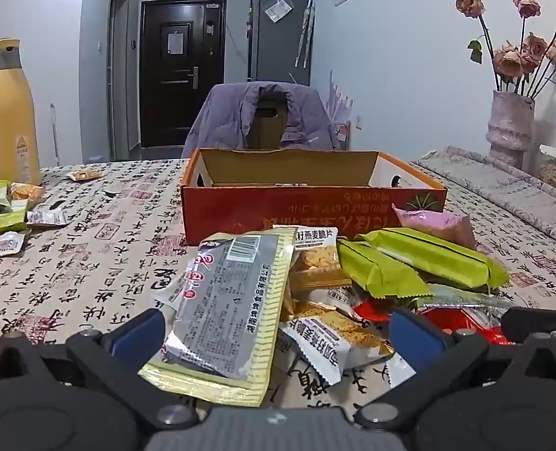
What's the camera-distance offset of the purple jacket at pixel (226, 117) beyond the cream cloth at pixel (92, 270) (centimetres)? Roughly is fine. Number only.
97

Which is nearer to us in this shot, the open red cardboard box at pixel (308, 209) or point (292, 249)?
point (292, 249)

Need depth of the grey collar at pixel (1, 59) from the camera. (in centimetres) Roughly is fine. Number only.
44

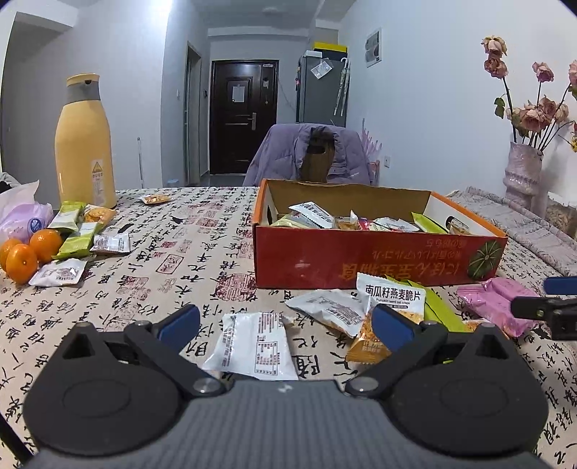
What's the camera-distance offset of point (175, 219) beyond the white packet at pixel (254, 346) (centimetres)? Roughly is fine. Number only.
27

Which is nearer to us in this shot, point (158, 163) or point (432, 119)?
point (432, 119)

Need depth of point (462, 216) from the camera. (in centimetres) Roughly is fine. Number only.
37

